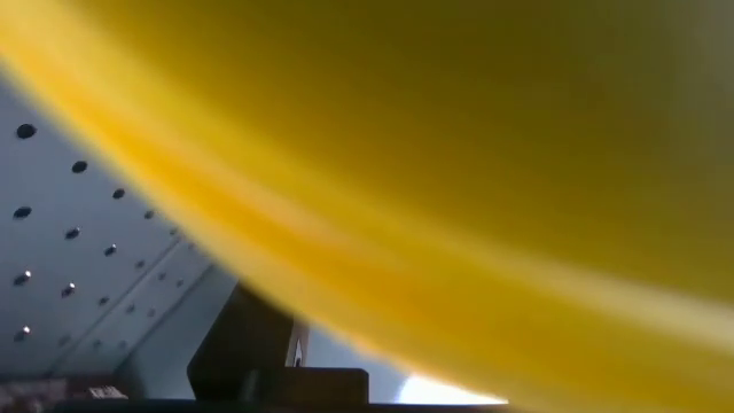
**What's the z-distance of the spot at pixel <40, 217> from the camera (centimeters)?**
Relative to the camera, the spot at pixel <40, 217> sits at a depth of 14.3 cm.

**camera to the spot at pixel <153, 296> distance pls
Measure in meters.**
The spot at pixel <153, 296> is at a depth of 0.232 m.

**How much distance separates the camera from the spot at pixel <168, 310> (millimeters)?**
The distance from the camera to the spot at pixel <168, 310> is 253 mm.

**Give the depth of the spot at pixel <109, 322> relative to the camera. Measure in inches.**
In this image, the depth of the spot at pixel <109, 322> is roughly 8.3 in.

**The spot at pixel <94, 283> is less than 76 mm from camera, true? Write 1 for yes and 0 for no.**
0

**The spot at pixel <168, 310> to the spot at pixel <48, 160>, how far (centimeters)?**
The distance of the spot at pixel <168, 310> from the spot at pixel <48, 160> is about 14.9 cm.

